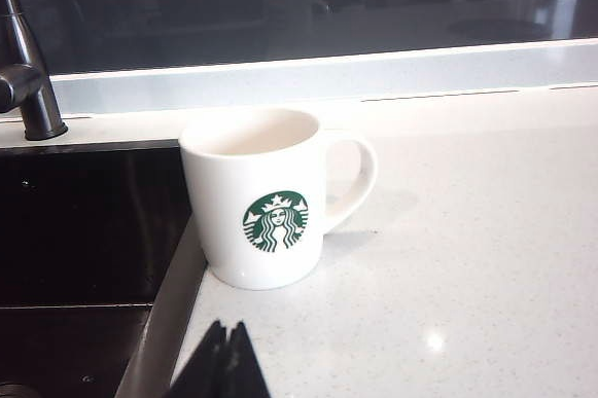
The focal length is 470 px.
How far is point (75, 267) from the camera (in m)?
0.54
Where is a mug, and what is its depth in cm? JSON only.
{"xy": [253, 161], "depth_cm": 23.9}
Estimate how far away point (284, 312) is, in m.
0.26
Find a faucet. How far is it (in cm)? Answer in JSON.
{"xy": [20, 84], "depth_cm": 49.7}
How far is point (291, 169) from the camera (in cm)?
24.7
